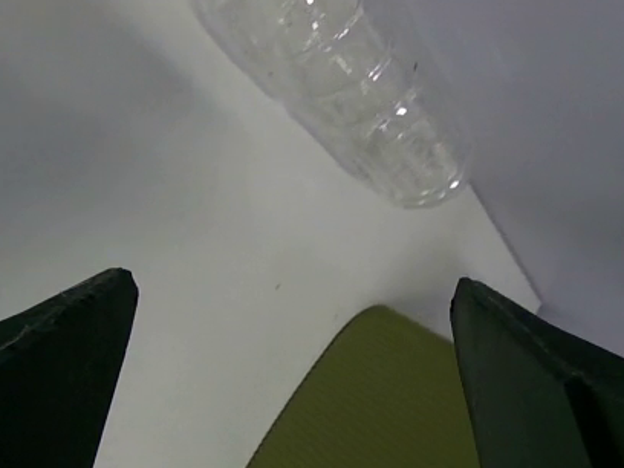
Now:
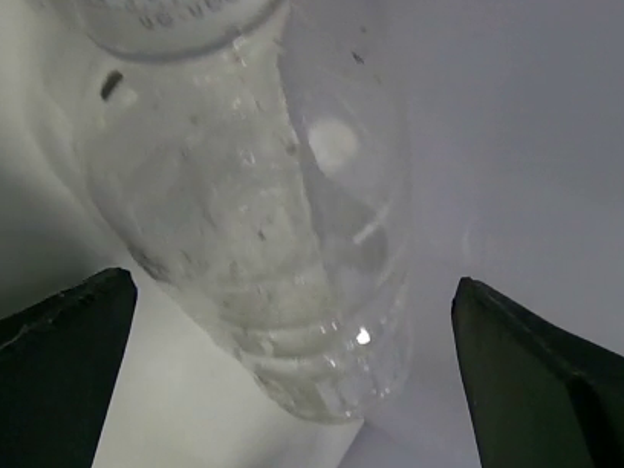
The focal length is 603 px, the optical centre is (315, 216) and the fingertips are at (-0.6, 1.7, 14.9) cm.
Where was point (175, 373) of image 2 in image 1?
[309, 183]
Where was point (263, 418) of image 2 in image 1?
[410, 244]
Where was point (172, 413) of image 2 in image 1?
[313, 217]
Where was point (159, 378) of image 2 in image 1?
[297, 183]
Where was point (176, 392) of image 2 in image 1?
[313, 199]
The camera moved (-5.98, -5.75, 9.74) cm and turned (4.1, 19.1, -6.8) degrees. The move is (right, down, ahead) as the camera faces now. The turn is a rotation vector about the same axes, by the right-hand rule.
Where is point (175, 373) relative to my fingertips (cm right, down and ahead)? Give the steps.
Match in image 1: (309, 183)
Lens distortion: small
Corrected for the turn = (309, 183) rotated by (-4.1, -19.1, 6.8) degrees = (102, 213)
Shift in y = 213 - 373 = -160 px
Pixels from centre = 213 - 216 = -3 px
Depth = (focal length * move down - pixels from centre * move ahead) / shift = (603 * (-5.75) - (-3) * 9.74) / (-160) = (-3467.25 - (-29.22)) / (-160) = -3438.03 / (-160) = 21.5 cm
Right of the camera = (x - centre x) * depth / focal length = (175 - 315) * 21.5 / 603 = -5.0 cm
Down from the camera = (y - centre y) * depth / focal length = (373 - 216) * 21.5 / 603 = 5.6 cm
Offset = (right, down, depth) - fingertips = (-5.0, 5.6, 21.5) - (-0.6, 1.7, 14.9) = (-4.4, 3.9, 6.6) cm
Would the fingertips close on that exact spot? no
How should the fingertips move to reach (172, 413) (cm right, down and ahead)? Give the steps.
Match in image 1: (313, 217)
Lens distortion: small
Corrected for the turn = (313, 217) rotated by (-4.1, -19.1, 6.8) degrees = (101, 249)
Shift in y = 249 - 413 = -164 px
Pixels from centre = 249 - 216 = 33 px
Depth = (focal length * move down - pixels from centre * move ahead) / shift = (603 * (-5.75) - 33 * 9.74) / (-164) = (-3467.25 - 321.42) / (-164) = -3788.67 / (-164) = 23.1 cm
Right of the camera = (x - centre x) * depth / focal length = (172 - 315) * 23.1 / 603 = -5.5 cm
Down from the camera = (y - centre y) * depth / focal length = (413 - 216) * 23.1 / 603 = 7.5 cm
Offset = (right, down, depth) - fingertips = (-5.5, 7.5, 23.1) - (-0.6, 1.7, 14.9) = (-4.9, 5.8, 8.2) cm
Would the fingertips close on that exact spot? no
